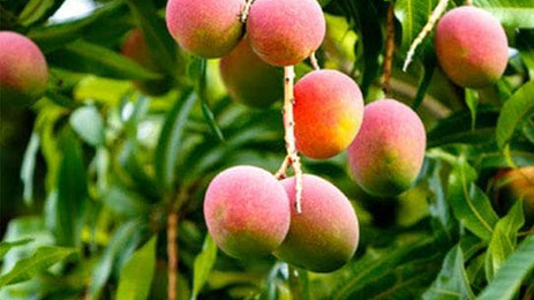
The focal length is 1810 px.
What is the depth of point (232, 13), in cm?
171.7
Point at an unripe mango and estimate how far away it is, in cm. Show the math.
Position in the image: (320, 226)
Opposite edges: (315, 175), (322, 271)
Apparent size = √((322 − 315)² + (271 − 175)²) = 96 px
Actual size ≈ 9.2 cm
Distance = focal length × actual size ÷ apparent size = 1810 × 9.2 ÷ 96 = 173.5 cm
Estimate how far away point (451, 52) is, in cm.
186.1
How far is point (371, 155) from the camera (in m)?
1.81
